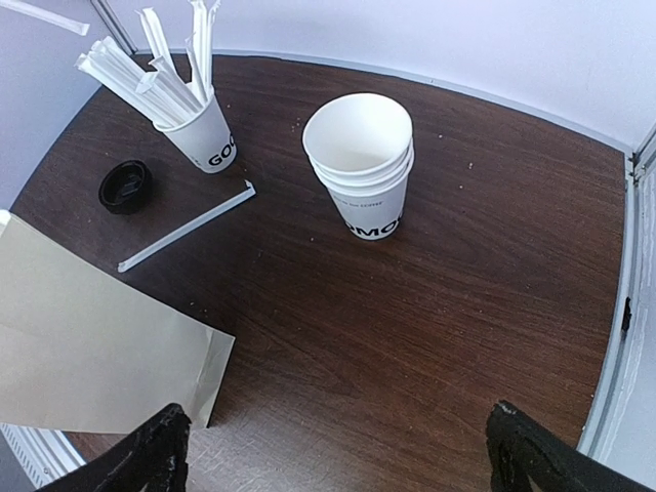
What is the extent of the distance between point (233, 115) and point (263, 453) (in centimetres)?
47.6

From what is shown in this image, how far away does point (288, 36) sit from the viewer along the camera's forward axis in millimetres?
551

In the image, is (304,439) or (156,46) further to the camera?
(156,46)

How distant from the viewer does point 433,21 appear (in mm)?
405

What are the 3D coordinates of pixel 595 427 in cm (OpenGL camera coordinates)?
(26.7, -18.8, -24.9)

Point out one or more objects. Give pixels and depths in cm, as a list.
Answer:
- bag [103, 343]: 18.9 cm

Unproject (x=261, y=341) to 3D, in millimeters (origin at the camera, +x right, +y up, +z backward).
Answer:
(-75, -103, -352)

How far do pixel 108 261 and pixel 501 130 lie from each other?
0.586 m

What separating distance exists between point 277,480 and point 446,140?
439 millimetres

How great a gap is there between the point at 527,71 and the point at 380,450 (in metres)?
0.504

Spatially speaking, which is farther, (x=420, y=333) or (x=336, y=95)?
(x=336, y=95)

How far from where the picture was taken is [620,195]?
0.343 meters

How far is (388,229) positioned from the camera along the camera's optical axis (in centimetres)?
36.4

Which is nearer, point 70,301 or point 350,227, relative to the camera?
point 70,301

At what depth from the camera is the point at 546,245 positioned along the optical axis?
338 mm

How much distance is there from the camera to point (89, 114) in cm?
64.6

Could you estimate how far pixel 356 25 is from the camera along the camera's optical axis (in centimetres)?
47.2

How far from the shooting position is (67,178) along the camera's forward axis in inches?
21.83
